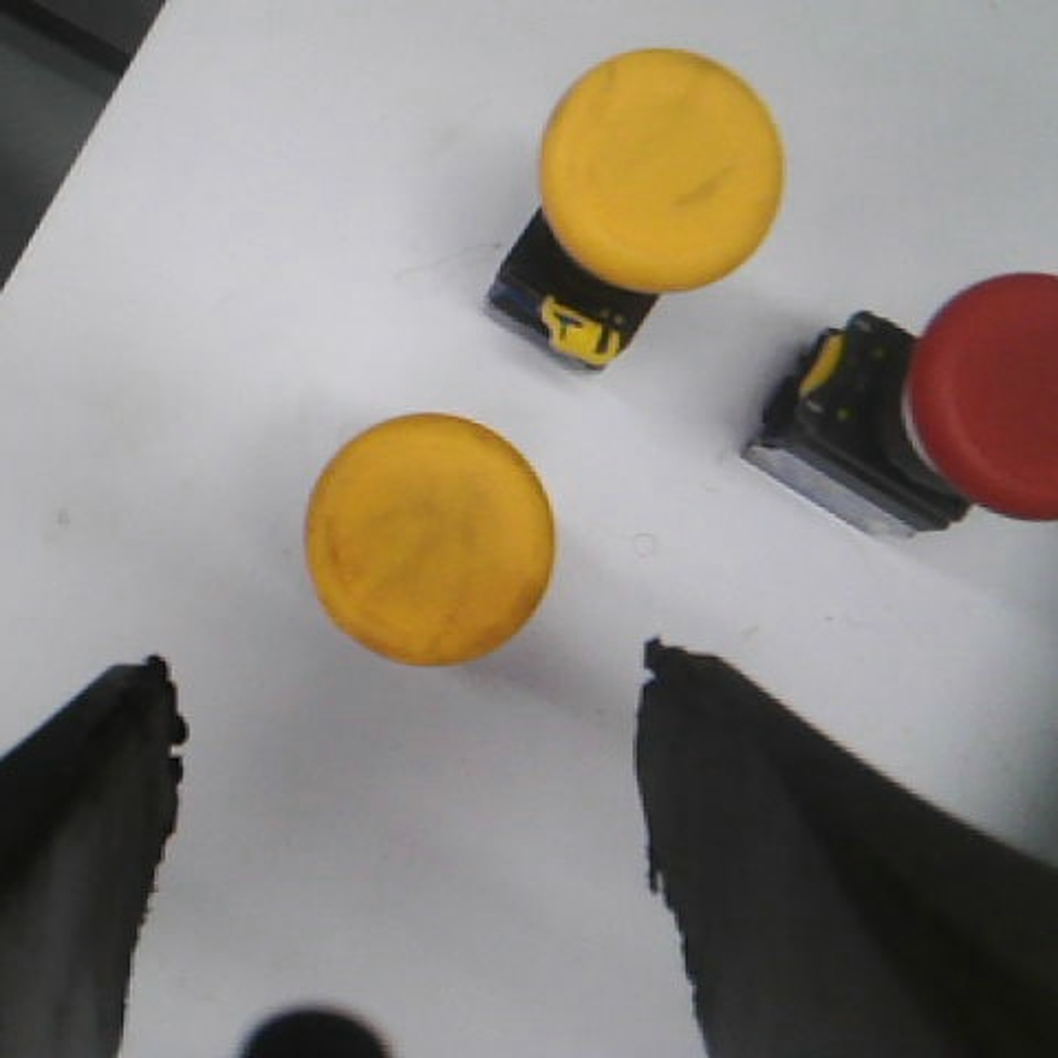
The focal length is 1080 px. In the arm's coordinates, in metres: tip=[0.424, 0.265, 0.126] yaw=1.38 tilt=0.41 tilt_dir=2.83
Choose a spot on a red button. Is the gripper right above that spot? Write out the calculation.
Red button: pixel (1010, 364)
Going straight down, the gripper lands at: (361, 662)
Error right in the picture ≈ 0.095 m
Error up in the picture ≈ 0.058 m
Picture right, in the arm's axes = (cos(yaw), sin(yaw)) = (cos(1.38), sin(1.38)) = (0.190, 0.982)
Picture up, in the arm's axes = (-sin(yaw), cos(yaw)) = (-0.982, 0.190)
Move = error right × picture right + error up × picture up = 0.095 × (0.190, 0.982) + 0.058 × (-0.982, 0.190) = (-0.039, 0.104) m
New position = tip + move = (0.424, 0.265) + (-0.039, 0.104) = (0.385, 0.369) m
Length of the move = √((-0.039)² + 0.104²) = 0.111 m
Lined up (within 0.02 m)? 0.111 ≥ 0.02, so no
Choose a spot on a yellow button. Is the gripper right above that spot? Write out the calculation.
Yellow button: pixel (428, 512)
Going straight down, the gripper lands at: (361, 662)
Error right in the picture ≈ 0.006 m
Error up in the picture ≈ 0.032 m
Picture right, in the arm's axes = (cos(yaw), sin(yaw)) = (cos(1.38), sin(1.38)) = (0.190, 0.982)
Picture up, in the arm's axes = (-sin(yaw), cos(yaw)) = (-0.982, 0.190)
Move = error right × picture right + error up × picture up = 0.006 × (0.190, 0.982) + 0.032 × (-0.982, 0.190) = (-0.030, 0.012) m
New position = tip + move = (0.424, 0.265) + (-0.030, 0.012) = (0.394, 0.277) m
Length of the move = √((-0.030)² + 0.012²) = 0.032 m
Lined up (within 0.02 m)? 0.032 ≥ 0.02, so no
